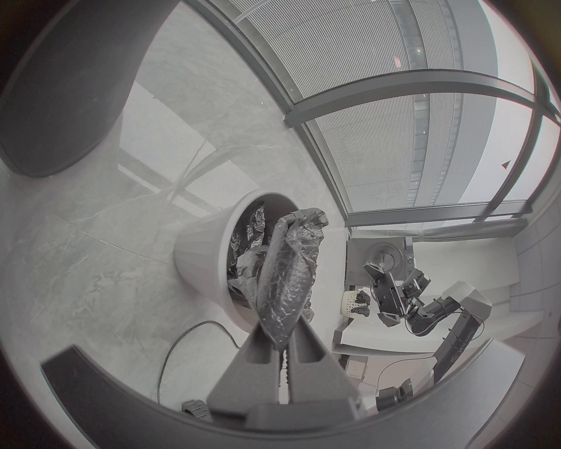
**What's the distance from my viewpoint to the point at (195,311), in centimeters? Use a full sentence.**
The point at (195,311) sits 32.2 cm from the camera.

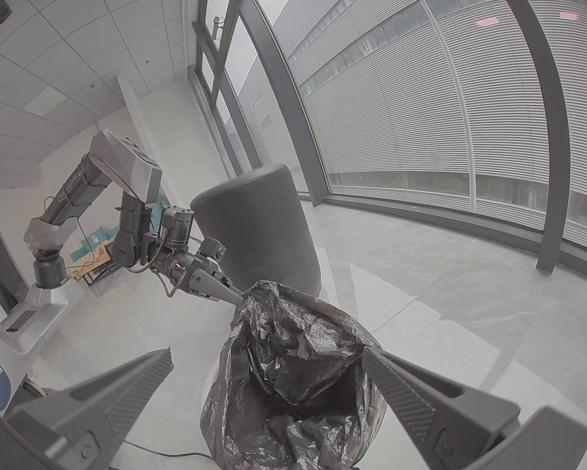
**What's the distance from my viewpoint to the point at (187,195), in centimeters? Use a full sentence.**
The point at (187,195) sits 370.3 cm from the camera.

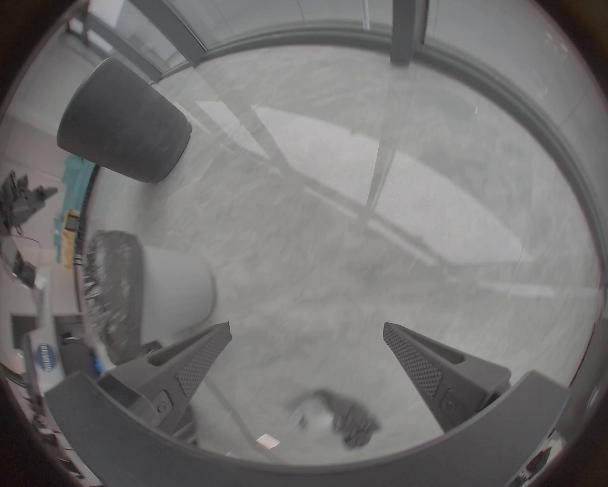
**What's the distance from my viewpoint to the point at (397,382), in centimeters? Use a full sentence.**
The point at (397,382) sits 23.8 cm from the camera.

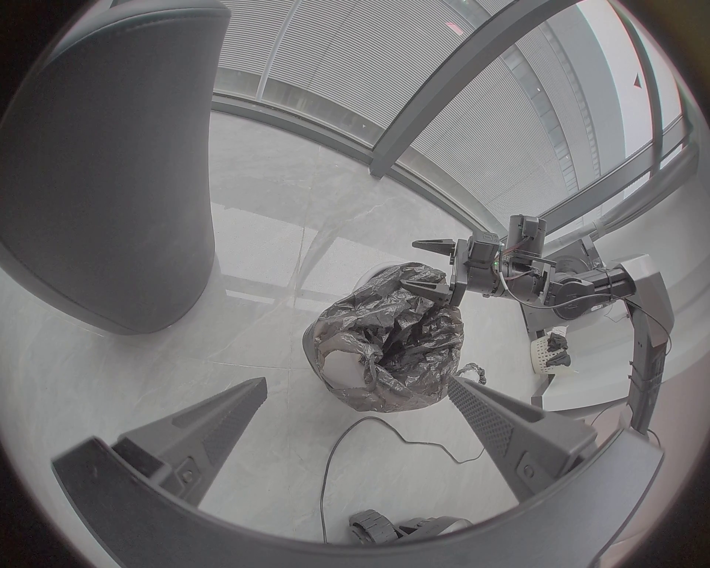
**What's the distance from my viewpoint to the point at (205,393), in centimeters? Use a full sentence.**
The point at (205,393) sits 28.2 cm from the camera.

